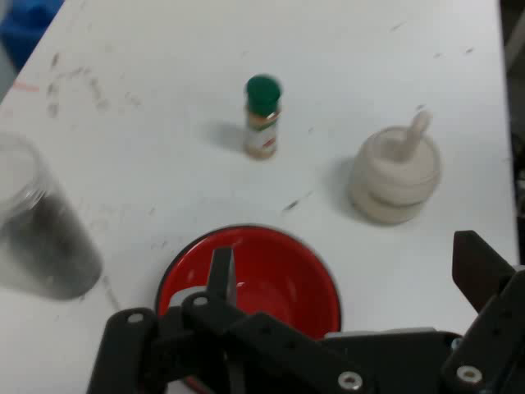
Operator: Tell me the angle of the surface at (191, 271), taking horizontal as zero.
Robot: about 61 deg
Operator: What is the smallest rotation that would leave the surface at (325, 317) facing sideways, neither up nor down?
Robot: about 25 deg
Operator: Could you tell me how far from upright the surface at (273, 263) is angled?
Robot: about 29 deg
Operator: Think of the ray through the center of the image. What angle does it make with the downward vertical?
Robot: about 31 deg
